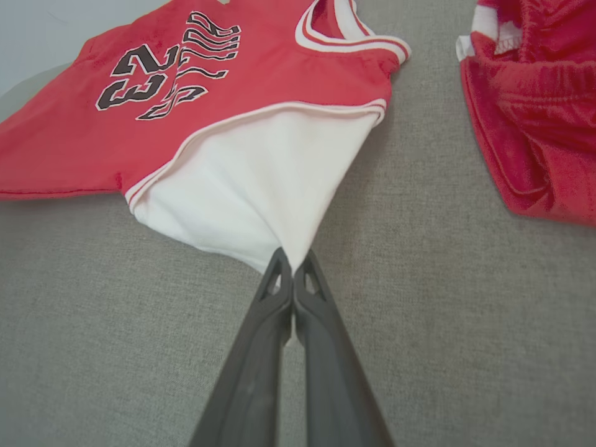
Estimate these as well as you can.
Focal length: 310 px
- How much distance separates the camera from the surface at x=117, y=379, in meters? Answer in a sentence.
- The estimated depth of the surface at x=117, y=379 from the camera is 0.17 m.
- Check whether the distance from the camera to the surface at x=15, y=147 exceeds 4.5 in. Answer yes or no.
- yes
